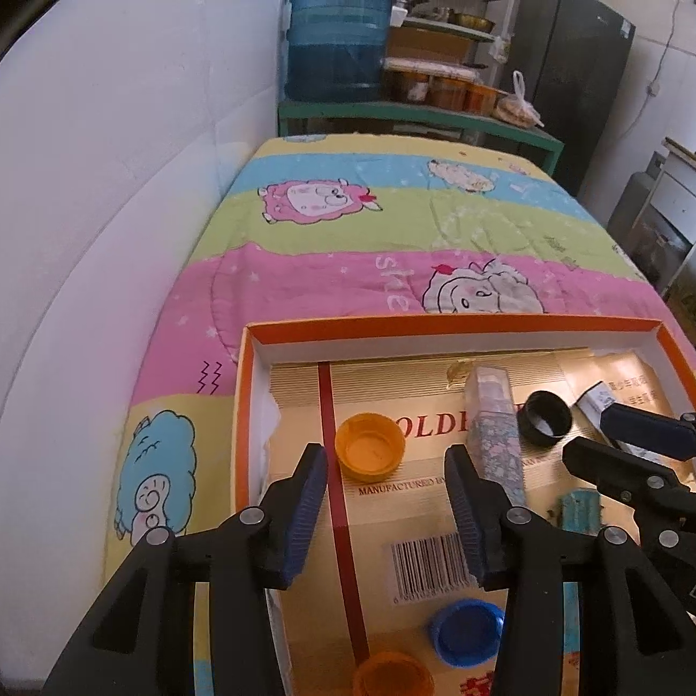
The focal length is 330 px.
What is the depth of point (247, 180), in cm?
31.9
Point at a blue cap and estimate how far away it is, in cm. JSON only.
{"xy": [464, 629], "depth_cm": 9.6}
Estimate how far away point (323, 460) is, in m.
0.119
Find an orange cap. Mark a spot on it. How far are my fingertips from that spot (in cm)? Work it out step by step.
Where the fingertips would meet: at (388, 453), depth ≈ 13.1 cm
Orange cap: at (369, 440), depth ≈ 14.5 cm
Forward = object depth - fingertip depth = 14.5 - 13.1 = 1.4 cm
Right of the fingertips ≈ -0.9 cm
Down from the fingertips ≈ -0.2 cm
Distance = √(forward² + right² + down²) = √(1.4² + (-0.9)² + (-0.2)²) = 1.7 cm
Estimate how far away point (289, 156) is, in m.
0.372
